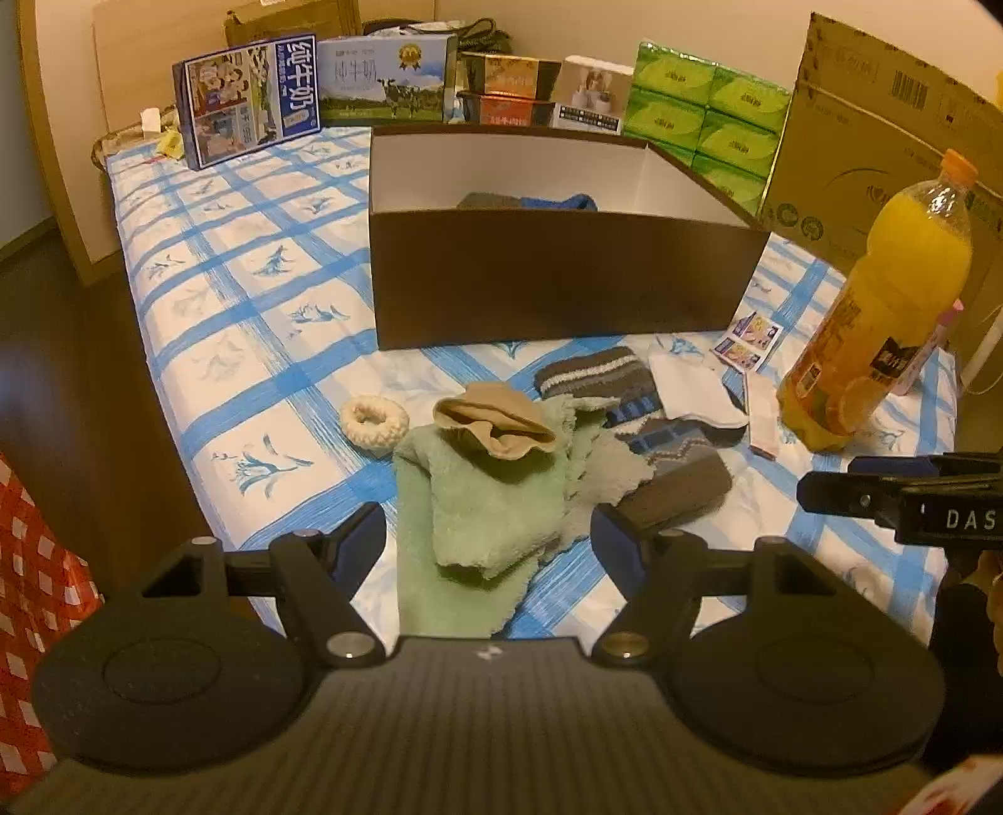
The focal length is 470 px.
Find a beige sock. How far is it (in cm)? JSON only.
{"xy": [496, 425], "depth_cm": 25.7}
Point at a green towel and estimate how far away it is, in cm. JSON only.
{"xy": [477, 501], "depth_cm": 22.9}
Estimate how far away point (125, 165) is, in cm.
71.3
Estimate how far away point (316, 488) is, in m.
0.27
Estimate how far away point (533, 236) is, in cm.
31.2
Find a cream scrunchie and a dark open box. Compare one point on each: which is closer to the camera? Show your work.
Cream scrunchie: at (373, 422), depth ≈ 31.0 cm
Dark open box: at (563, 275), depth ≈ 34.3 cm
Compare the depths: 31.0 < 34.3
Closer: cream scrunchie
